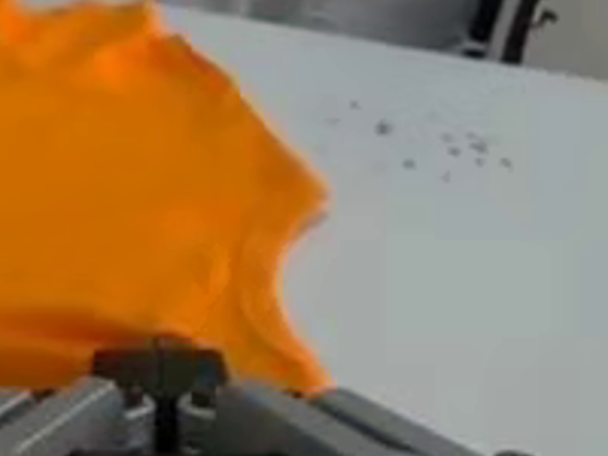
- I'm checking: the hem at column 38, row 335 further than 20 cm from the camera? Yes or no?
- Yes
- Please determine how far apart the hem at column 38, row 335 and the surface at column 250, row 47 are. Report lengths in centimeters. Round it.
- Looks like 36 cm.
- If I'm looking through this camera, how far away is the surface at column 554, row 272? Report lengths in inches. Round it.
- It's 20 in away.
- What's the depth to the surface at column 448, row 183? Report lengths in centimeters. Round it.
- Looks like 56 cm.
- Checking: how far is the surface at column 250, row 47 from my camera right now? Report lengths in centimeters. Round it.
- Estimated at 68 cm.
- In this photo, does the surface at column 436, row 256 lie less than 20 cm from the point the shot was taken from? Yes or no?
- No
